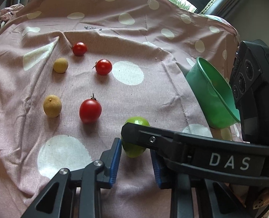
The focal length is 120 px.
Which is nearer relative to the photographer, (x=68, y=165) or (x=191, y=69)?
(x=68, y=165)

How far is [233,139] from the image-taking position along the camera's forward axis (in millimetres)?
266

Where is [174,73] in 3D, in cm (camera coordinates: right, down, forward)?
(9.1, -8.3, 24.7)

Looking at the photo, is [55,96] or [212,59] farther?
[212,59]

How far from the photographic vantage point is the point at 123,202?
8.0 cm

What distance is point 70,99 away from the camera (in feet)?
0.481

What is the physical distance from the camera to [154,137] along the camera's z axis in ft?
0.268

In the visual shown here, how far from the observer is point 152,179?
0.344 feet

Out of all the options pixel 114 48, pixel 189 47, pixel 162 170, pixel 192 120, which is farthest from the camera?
pixel 189 47

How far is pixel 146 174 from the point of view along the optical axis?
125mm

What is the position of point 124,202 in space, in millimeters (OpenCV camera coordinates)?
(-9, 85, 80)

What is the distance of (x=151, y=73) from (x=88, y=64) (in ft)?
0.441

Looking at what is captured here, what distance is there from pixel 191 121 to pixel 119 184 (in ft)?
0.529

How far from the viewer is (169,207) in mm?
102

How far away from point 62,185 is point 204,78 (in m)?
0.254

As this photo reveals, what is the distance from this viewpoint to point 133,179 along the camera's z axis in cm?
11.3

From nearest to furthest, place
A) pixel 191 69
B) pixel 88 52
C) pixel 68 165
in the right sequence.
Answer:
pixel 68 165 → pixel 88 52 → pixel 191 69

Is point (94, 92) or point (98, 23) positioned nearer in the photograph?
point (94, 92)

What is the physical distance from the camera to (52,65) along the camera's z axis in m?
0.147

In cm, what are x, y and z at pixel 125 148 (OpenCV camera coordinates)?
(-1.0, 4.1, 11.5)

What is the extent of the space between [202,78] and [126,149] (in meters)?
0.194

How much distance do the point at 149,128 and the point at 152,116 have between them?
94 millimetres
